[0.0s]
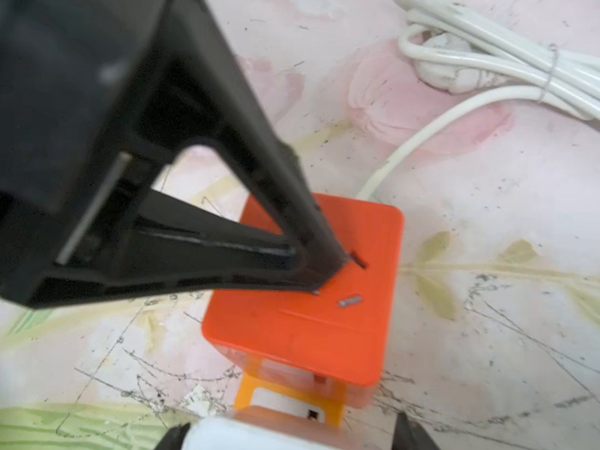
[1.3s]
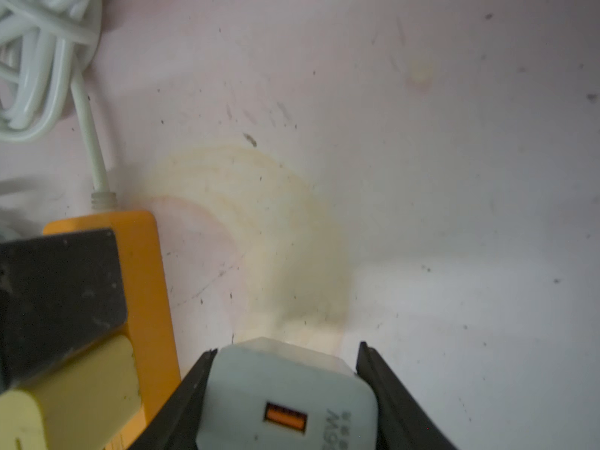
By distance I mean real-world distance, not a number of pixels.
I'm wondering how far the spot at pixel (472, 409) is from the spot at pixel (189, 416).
About 143 millimeters apart.

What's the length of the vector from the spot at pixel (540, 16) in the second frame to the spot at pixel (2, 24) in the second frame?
Close to 256 millimeters.

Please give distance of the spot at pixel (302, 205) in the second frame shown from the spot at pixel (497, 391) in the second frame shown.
132 millimeters or so.

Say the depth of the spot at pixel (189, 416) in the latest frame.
Depth: 69 millimeters.

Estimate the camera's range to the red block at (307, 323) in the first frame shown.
The red block at (307, 323) in the first frame shown sits about 118 millimeters away.

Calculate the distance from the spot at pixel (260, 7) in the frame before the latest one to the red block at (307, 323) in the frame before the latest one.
I get 302 millimeters.

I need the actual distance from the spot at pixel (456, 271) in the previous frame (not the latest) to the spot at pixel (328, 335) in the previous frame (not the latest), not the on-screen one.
Roughly 126 millimeters in a straight line.

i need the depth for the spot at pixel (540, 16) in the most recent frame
Around 116 millimeters.

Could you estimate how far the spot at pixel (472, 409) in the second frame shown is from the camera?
Roughly 138 millimeters from the viewpoint.

